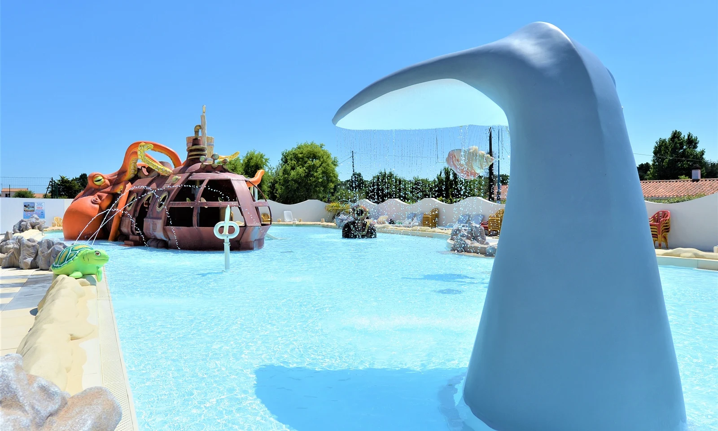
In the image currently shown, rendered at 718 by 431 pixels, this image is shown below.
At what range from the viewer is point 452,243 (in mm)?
14367

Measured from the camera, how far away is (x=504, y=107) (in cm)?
304

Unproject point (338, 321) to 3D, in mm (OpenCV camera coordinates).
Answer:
(-260, 1345, 5648)

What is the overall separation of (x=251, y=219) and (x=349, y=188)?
25893mm

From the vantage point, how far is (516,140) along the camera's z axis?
9.29ft

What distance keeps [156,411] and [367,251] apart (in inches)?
434

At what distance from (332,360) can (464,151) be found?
12901 mm

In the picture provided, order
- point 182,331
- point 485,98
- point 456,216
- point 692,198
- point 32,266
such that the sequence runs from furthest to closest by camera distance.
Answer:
point 692,198 > point 456,216 > point 32,266 > point 182,331 > point 485,98

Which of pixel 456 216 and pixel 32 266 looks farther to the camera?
pixel 456 216

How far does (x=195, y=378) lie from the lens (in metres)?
3.72

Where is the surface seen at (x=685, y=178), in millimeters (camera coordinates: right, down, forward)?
(27609, -3173, 37594)

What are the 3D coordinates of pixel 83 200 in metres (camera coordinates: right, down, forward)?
(-9.91, -0.54, 15.96)

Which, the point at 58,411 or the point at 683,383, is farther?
the point at 683,383

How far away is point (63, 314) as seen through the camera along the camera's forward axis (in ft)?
12.8

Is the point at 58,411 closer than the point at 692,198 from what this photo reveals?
Yes

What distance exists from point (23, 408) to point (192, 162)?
13963mm

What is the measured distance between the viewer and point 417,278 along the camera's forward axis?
29.6 feet

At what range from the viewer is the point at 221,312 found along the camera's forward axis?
5.98m

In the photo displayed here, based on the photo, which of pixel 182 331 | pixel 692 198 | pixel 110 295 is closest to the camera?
pixel 182 331

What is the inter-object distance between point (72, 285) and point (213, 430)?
11.4 ft

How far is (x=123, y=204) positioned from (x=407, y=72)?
15.4m

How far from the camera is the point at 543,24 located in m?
2.89

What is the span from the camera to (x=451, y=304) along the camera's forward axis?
6703 millimetres
